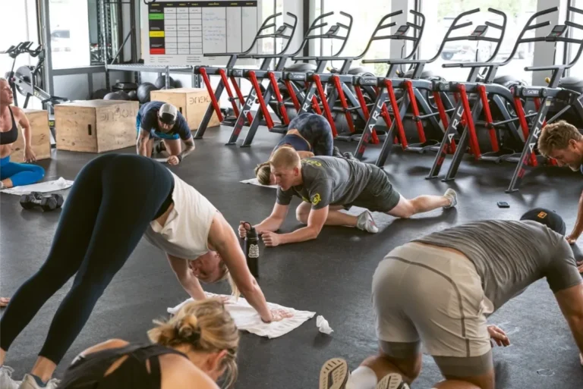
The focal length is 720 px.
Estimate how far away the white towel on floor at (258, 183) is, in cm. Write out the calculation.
Edge pixels: (240, 181), (277, 188)
Real span ≈ 33.3 cm
Span in the image = √((277 - 240)² + (188 - 181)²) = 38 px
Depth = focal length × real span / span in the image = 720 × 33.3 / 38 = 630.9 cm
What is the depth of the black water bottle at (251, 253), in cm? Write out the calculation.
Edge pixels: (249, 222), (252, 274)
Real span ≈ 28.0 cm
Span in the image = √((252 - 249)² + (274 - 222)²) = 52 px
Depth = focal length × real span / span in the image = 720 × 28.0 / 52 = 387.7 cm
